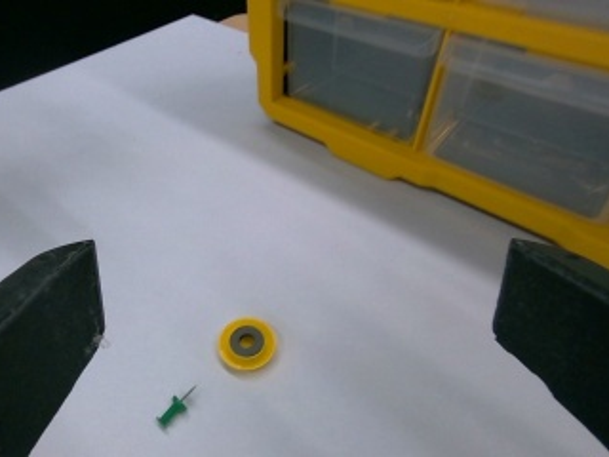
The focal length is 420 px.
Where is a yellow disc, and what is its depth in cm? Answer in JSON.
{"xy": [248, 343], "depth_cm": 21.2}
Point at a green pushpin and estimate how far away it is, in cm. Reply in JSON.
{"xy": [177, 406], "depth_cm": 19.0}
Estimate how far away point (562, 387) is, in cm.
7.6
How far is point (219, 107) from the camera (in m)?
0.382
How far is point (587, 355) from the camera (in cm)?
7.1
